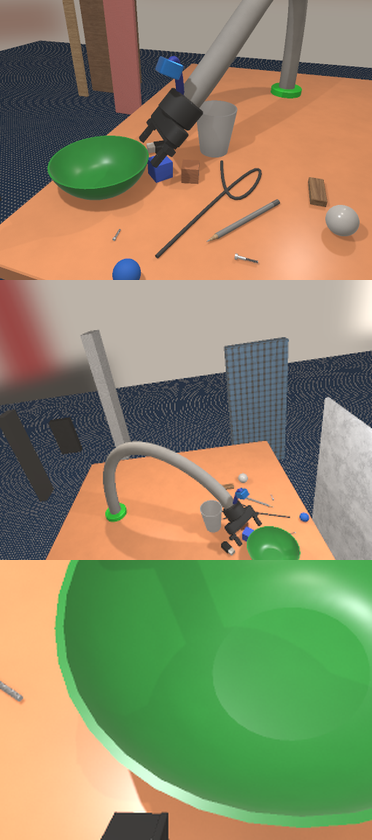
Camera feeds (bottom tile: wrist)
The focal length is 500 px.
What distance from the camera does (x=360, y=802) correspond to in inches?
5.80

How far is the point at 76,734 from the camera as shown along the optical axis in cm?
21.5

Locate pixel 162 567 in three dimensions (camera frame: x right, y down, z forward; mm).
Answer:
(-10, -56, 217)

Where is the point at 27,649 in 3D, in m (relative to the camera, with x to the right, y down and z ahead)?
(-0.073, -0.023, 0.241)

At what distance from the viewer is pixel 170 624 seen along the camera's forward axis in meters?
0.22

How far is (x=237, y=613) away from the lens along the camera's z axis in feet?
0.74

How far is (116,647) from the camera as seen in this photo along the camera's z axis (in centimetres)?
19.6

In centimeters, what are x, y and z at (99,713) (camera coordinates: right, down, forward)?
(-2.7, 0.4, 16.3)

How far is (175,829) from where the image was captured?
188 mm

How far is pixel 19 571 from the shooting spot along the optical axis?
0.27m

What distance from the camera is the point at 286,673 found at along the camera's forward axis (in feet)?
0.69

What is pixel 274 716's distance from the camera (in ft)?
0.66
